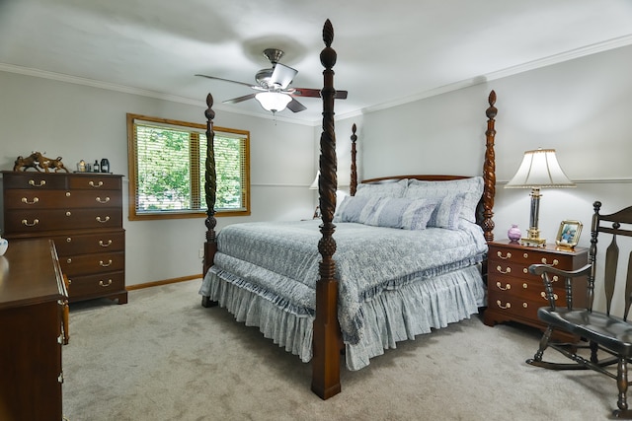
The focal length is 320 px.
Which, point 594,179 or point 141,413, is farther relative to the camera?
point 594,179

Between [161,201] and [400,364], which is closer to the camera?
[400,364]

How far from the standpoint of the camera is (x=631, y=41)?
8.32 ft

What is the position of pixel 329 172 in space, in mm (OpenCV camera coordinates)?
(80, -232, 1932)

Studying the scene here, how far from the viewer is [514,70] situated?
125 inches

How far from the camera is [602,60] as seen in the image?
2.69m

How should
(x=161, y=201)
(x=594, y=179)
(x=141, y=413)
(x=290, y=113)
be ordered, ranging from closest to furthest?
(x=141, y=413) < (x=594, y=179) < (x=161, y=201) < (x=290, y=113)

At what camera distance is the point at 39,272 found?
4.65 feet

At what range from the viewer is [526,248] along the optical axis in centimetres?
270

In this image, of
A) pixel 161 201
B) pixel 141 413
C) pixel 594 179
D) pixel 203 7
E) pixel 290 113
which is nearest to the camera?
pixel 141 413

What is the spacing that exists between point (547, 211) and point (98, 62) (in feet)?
14.8

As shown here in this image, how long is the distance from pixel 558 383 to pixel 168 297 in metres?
3.65

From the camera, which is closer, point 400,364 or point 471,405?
point 471,405

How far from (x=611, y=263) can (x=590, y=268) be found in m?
0.12

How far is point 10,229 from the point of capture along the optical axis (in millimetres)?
2947

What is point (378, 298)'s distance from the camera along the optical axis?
227 cm

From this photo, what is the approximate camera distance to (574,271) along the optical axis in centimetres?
229

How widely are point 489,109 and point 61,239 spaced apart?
14.6 ft

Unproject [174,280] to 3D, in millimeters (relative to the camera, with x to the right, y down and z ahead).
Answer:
(-1897, 938, 4293)

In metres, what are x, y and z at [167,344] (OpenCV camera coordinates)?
(-1.18, 1.07, 2.56)

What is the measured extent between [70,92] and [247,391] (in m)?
3.67

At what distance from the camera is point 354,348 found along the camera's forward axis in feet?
6.53

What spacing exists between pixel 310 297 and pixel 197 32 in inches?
85.2
